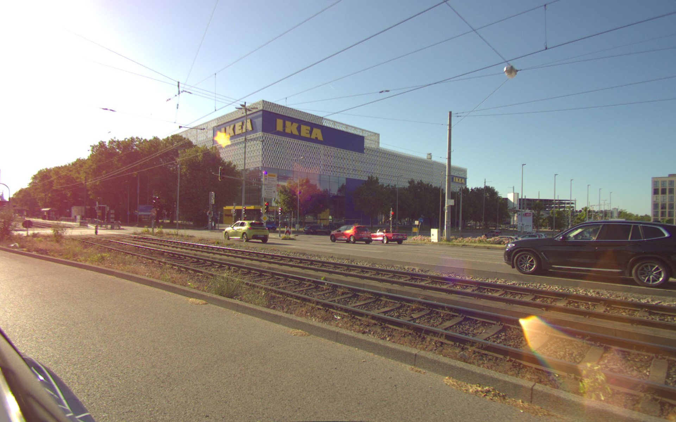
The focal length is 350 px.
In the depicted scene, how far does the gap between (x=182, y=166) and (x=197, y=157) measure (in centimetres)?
399

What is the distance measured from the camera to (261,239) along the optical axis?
24.2 metres

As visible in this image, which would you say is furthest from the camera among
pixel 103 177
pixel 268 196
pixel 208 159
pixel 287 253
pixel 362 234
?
pixel 103 177

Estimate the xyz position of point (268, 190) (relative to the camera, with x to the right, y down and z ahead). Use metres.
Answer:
(-6.38, -1.90, 34.69)

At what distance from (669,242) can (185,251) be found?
17.4m

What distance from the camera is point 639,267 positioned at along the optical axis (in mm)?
8874

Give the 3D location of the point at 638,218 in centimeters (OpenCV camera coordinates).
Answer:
(803, 21, 921)

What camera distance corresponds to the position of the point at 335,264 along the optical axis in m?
12.9

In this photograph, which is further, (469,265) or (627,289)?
(469,265)

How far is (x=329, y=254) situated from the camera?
50.5ft

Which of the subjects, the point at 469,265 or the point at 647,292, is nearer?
the point at 647,292

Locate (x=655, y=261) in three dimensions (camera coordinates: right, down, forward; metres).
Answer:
(7.93, 1.23, 8.63)

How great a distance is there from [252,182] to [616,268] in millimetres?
29498

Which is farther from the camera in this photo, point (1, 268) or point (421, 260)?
point (421, 260)

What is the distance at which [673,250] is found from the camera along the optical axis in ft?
27.8

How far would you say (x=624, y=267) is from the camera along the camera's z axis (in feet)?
29.8

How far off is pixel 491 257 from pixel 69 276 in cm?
1480

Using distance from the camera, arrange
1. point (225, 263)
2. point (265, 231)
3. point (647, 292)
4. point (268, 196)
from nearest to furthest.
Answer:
1. point (647, 292)
2. point (225, 263)
3. point (265, 231)
4. point (268, 196)

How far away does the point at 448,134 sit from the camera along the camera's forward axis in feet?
106

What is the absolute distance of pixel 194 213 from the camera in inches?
2865

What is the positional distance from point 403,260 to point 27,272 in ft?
35.4

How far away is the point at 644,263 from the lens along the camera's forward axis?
882 centimetres

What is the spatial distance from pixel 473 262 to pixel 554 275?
12.1 feet
